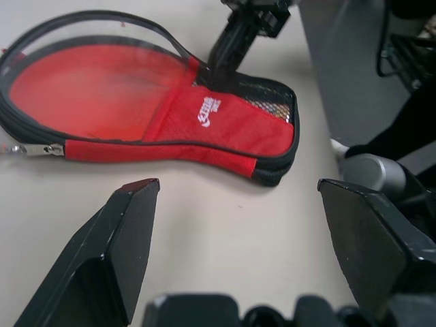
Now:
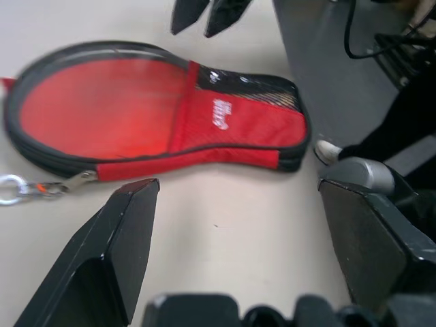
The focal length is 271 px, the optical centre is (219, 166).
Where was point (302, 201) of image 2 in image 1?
hidden
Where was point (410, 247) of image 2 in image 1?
on the gripper
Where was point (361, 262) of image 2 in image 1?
on the gripper
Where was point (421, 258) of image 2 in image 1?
on the gripper
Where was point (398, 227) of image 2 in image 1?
on the gripper
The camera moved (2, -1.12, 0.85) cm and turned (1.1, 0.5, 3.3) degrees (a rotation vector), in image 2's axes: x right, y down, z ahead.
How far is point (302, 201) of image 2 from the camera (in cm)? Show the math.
Same point in image 1: hidden, so can't triangulate
Depth ≈ 21.3 cm
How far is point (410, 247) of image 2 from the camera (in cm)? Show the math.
Same point in image 1: it moves with the camera, so can't triangulate
Depth ≈ 6.0 cm
